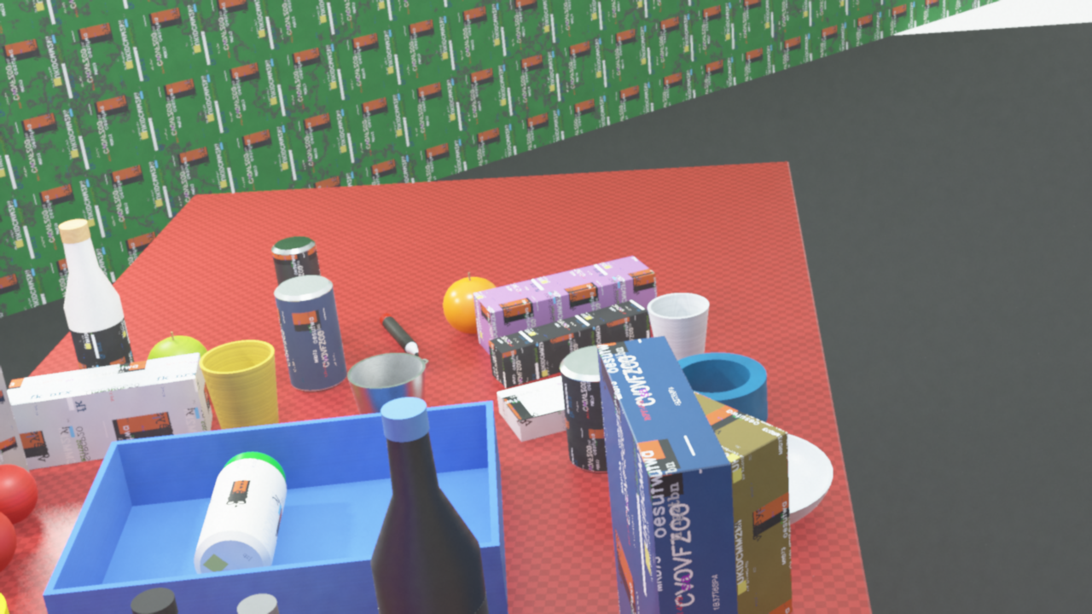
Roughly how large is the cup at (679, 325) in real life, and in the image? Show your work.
True size ~ 6.1 cm
Opposite edges: (652, 331), (707, 320)
Size in the image = sqrt((707 - 652)**2 + (331 - 320)**2) = 56 px
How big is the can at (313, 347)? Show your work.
True size ~ 13.3 cm
Opposite edges: (301, 276), (321, 390)
Size in the image = sqrt((321 - 301)**2 + (390 - 276)**2) = 116 px
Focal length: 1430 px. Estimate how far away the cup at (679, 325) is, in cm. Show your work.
Depth = focal length * true size / size in the image = 1430 * 6.1 / 56 = 155.8 cm
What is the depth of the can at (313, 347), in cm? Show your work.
Depth = focal length * true size / size in the image = 1430 * 13.3 / 116 = 164.0 cm
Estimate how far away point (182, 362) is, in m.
1.567
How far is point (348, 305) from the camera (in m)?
1.872
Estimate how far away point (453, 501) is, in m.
1.398
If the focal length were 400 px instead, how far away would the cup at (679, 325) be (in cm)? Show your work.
Depth = focal length * true size / size in the image = 400 * 6.1 / 56 = 43.6 cm
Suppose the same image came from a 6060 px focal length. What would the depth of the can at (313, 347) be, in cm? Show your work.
Depth = focal length * true size / size in the image = 6060 * 13.3 / 116 = 694.8 cm
